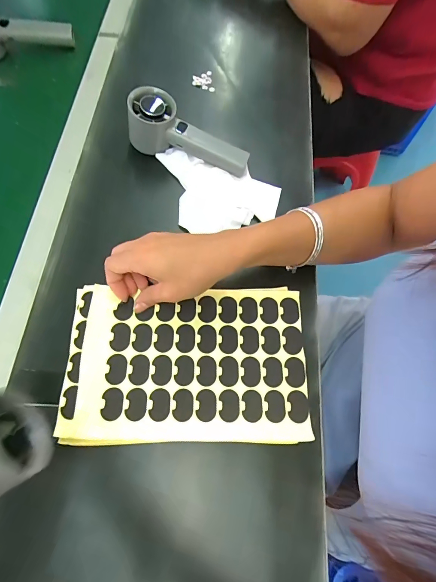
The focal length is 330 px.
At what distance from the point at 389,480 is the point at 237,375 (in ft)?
0.525

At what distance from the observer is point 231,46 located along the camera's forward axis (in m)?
0.538

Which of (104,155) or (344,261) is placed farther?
(104,155)

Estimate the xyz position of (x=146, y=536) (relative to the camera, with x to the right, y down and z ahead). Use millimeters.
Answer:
(-67, 232, 317)

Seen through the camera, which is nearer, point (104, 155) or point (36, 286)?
point (36, 286)

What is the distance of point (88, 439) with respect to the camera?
298mm

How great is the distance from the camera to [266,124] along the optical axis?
1.786 ft

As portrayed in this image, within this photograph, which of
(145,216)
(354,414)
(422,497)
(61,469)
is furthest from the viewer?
(145,216)

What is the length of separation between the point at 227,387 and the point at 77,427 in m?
0.141

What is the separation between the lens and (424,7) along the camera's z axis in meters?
0.579

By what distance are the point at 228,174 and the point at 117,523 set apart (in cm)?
39.9

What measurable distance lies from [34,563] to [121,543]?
2.81 inches

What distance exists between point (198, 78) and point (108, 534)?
575mm

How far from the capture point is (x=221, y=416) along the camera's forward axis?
31.6 cm

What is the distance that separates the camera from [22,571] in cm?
26.8

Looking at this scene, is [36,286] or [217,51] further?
[217,51]

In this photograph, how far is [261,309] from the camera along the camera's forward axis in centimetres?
35.9

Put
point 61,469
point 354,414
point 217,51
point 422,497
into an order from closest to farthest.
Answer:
point 422,497, point 61,469, point 354,414, point 217,51

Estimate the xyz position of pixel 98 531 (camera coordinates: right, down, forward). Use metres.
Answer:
(-0.109, 0.221, 0.308)

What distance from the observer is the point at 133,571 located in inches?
11.76

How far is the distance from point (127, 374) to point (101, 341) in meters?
0.042

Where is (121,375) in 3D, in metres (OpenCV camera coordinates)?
(-0.094, 0.081, 0.325)

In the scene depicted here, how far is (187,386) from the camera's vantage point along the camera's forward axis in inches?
12.83
